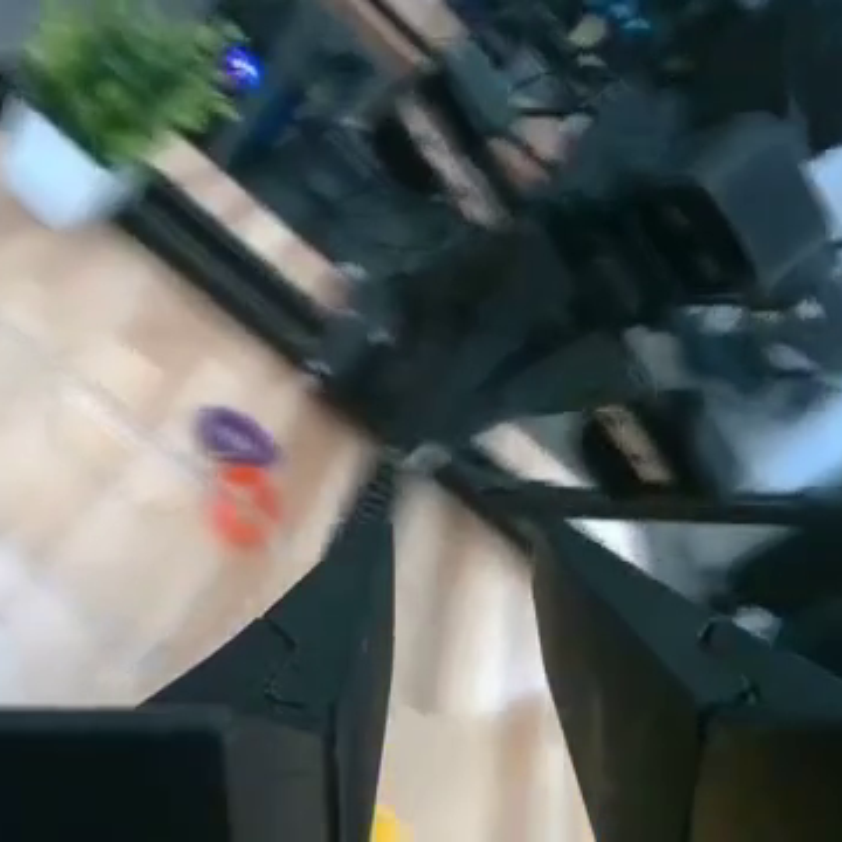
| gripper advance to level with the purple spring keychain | 0.38 m |
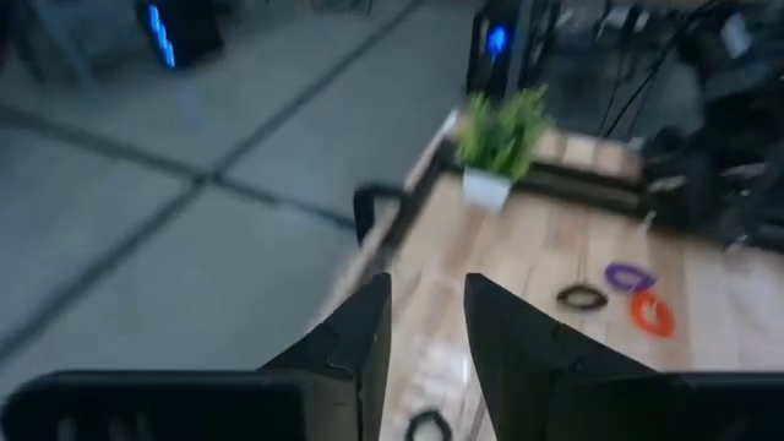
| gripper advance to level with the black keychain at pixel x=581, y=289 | 0.34 m |
